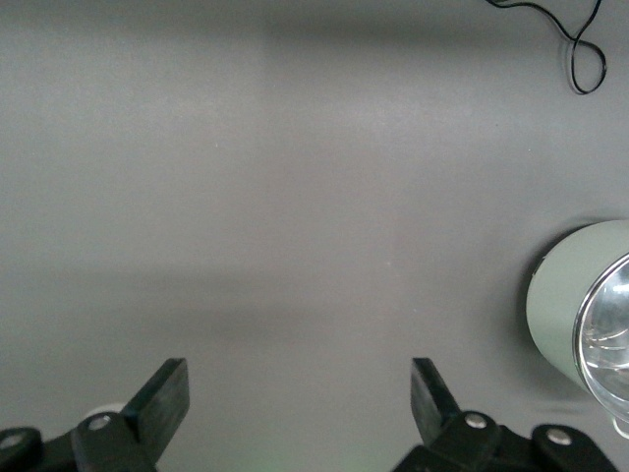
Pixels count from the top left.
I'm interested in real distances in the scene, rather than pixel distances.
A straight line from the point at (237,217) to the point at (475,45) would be 417 mm long.
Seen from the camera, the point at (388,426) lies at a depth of 631 mm.
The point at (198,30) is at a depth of 526 mm.
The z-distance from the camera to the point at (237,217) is 572 mm.
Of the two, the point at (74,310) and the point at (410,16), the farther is the point at (74,310).
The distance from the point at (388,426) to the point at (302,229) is 361 mm.
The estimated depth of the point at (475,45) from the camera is 524 mm.
